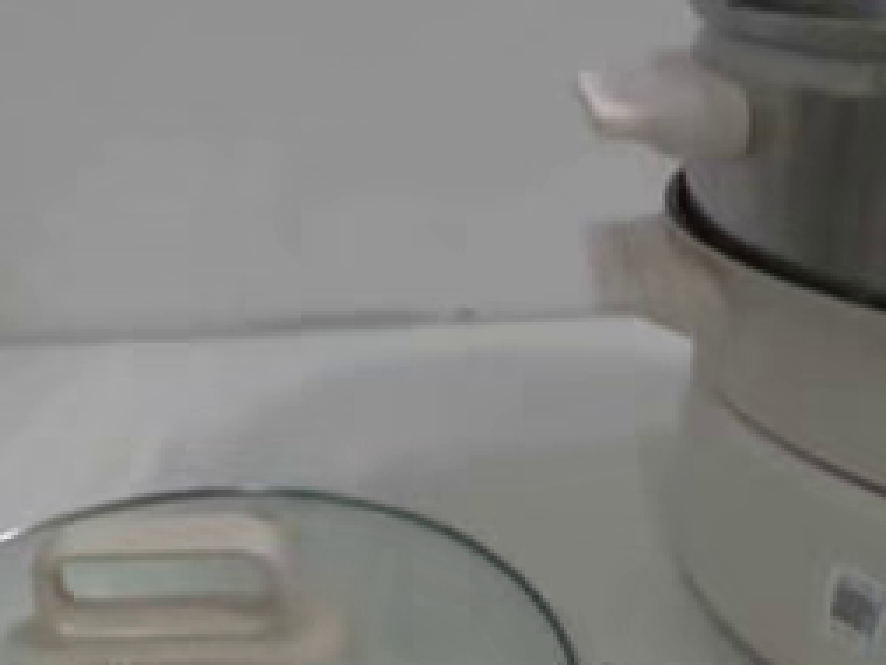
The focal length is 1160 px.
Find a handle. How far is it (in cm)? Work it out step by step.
Position in the image: (663, 103)
Opposite edges: (583, 105), (747, 105)
Apparent span = 747 − 583 = 164 px
Actual span ≈ 4.9 cm
Distance = focal length × actual span / apparent span = 1160 × 4.9 / 164 = 34.7 cm
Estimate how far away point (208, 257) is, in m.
0.74
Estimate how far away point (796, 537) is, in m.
0.36
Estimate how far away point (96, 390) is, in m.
0.70
